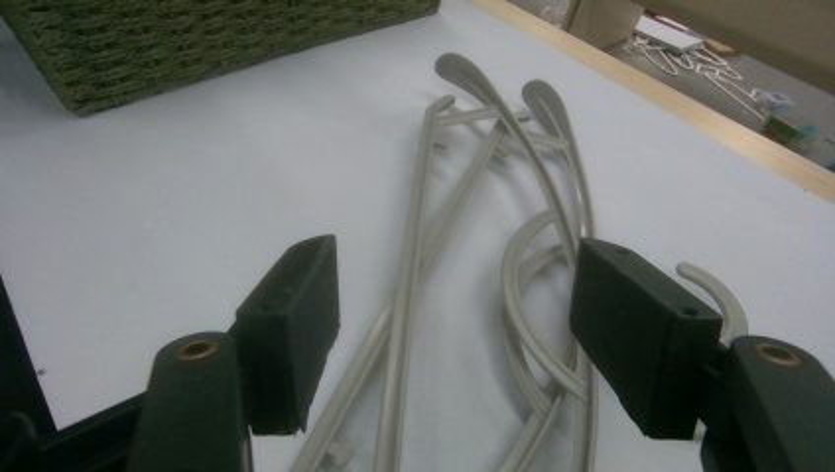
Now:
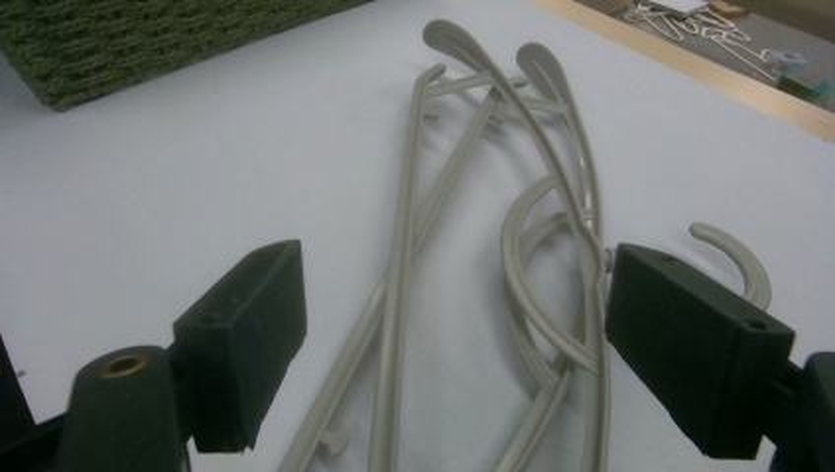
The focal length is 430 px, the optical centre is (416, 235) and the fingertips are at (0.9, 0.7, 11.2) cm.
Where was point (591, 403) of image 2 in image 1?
[579, 428]
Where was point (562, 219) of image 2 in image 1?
[558, 251]
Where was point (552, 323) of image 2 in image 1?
[544, 349]
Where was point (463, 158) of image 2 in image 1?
[470, 186]
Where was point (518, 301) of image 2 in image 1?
[515, 327]
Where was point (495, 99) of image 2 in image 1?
[500, 132]
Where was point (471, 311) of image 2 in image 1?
[470, 334]
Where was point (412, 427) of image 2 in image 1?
[412, 442]
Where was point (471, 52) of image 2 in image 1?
[480, 85]
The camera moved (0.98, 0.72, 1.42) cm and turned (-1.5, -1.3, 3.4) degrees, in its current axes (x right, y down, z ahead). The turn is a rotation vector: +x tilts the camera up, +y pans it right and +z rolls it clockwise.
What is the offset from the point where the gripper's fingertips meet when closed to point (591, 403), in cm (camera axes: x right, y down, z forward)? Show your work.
In image 1: (579, 428)
Lens distortion: small
Corrected for the turn = (579, 428) rotated by (1.5, 1.3, -3.4) degrees = (599, 406)
Shift in x = 599 − 591 = 8 px, too small to triangulate
Depth ≈ 19.1 cm
Right of the camera = (x − centre x) × depth ÷ focal length = (591 − 416) × 19.1 ÷ 430 = 7.8 cm
Down from the camera = (y − centre y) × depth ÷ focal length = (403 − 235) × 19.1 ÷ 430 = 7.5 cm
From the fingertips = (right, down, depth) − fingertips = (7.8, 7.5, 19.1) − (0.9, 0.7, 11.2) = (6.9, 6.8, 7.9) cm
If I closed now, would that point be between the fingertips? no
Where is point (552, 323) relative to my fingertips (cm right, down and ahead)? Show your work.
In image 1: (544, 349)
Lens distortion: small
Corrected for the turn = (544, 349) rotated by (1.5, 1.3, -3.4) degrees = (560, 330)
Shift in x = 560 − 552 = 8 px, too small to triangulate
Depth ≈ 20.0 cm
Right of the camera = (x − centre x) × depth ÷ focal length = (552 − 416) × 20.0 ÷ 430 = 6.3 cm
Down from the camera = (y − centre y) × depth ÷ focal length = (323 − 235) × 20.0 ÷ 430 = 4.1 cm
From the fingertips = (right, down, depth) − fingertips = (6.3, 4.1, 20.0) − (0.9, 0.7, 11.2) = (5.4, 3.4, 8.8) cm
If I closed now, would that point be between the fingertips? no
